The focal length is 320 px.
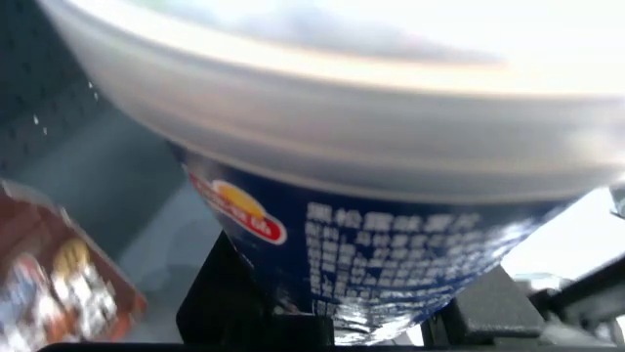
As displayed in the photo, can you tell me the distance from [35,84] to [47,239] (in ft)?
0.887

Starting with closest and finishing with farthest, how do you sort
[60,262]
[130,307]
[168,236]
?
[60,262]
[130,307]
[168,236]

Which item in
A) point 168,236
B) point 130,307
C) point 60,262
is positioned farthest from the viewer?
point 168,236

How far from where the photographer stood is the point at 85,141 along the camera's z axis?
1.204ft

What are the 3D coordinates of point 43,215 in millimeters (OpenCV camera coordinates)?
(-133, 18, 158)

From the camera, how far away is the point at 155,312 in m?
0.272

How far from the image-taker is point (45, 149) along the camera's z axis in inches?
13.90

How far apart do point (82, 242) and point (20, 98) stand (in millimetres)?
253

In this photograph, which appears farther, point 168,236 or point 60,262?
point 168,236

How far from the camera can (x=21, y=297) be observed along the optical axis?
15.6 centimetres

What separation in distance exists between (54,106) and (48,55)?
0.057 metres

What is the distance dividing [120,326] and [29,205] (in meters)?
0.134

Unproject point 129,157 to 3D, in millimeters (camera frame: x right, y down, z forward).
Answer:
(-207, -24, 364)

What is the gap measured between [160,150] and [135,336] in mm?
205

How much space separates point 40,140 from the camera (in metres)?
0.359

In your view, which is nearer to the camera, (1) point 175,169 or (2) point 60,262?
(2) point 60,262

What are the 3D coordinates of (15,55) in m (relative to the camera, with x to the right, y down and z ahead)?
(-0.287, -0.120, 0.309)

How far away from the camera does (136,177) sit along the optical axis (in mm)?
351

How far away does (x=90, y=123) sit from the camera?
0.382 meters

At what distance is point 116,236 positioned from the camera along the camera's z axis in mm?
307

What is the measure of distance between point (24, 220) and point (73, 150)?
245 millimetres

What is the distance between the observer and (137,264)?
29.3 cm
